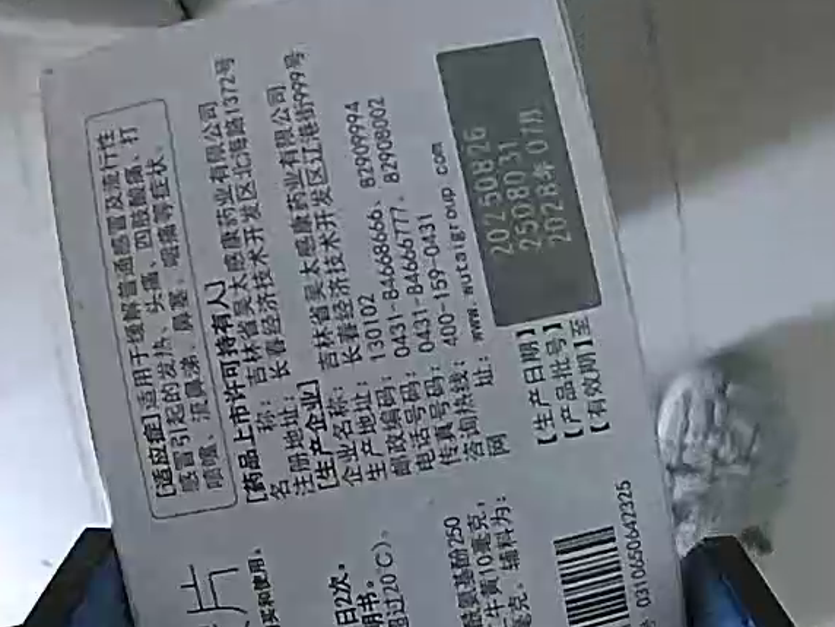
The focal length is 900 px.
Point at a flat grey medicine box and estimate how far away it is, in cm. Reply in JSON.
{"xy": [358, 488], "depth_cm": 11.6}
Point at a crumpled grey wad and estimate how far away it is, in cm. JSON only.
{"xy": [730, 445], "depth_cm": 65.9}
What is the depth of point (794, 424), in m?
0.701
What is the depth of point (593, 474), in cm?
11.8
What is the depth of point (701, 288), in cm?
70.0
